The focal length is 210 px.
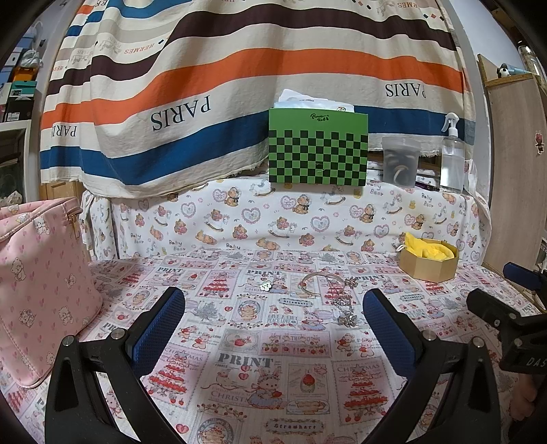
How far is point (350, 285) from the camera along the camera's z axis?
299 mm

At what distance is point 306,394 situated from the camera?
0.444 feet

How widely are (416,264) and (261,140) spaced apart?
380mm

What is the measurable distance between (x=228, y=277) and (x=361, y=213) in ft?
0.890

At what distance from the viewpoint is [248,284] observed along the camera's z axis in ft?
0.980

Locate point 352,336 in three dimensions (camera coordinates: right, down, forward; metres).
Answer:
(0.089, 0.119, 0.197)

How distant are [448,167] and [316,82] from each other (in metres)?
0.389

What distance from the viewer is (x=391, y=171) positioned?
0.385m

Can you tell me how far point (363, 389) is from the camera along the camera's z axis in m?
0.132

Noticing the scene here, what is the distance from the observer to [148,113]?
0.285 meters

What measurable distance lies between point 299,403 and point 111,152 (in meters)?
0.496

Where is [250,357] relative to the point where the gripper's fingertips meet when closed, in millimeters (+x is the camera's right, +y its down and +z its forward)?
(-21, 93, 47)

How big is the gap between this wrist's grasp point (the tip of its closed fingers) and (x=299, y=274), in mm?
207

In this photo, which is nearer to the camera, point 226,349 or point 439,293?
point 226,349

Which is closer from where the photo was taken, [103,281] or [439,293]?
[439,293]

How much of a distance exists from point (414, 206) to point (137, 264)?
585 mm

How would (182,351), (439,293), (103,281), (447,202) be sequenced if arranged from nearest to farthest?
(182,351) < (439,293) < (103,281) < (447,202)

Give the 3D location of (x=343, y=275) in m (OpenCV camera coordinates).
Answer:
(0.119, 0.078, 0.330)

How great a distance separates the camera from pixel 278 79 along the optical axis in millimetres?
379

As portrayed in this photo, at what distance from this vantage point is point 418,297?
0.243 m

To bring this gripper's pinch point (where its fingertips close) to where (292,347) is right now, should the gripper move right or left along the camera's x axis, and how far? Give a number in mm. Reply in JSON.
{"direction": "right", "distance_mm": 21}

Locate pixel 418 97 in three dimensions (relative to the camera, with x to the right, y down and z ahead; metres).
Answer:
(0.345, -0.307, 0.332)

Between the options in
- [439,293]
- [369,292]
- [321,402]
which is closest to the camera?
[369,292]

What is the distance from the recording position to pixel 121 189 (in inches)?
15.10

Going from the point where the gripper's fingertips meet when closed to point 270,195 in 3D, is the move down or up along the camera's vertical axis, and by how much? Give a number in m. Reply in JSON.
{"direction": "up", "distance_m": 0.095}

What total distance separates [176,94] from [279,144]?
0.725 feet

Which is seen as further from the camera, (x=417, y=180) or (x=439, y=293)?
(x=417, y=180)
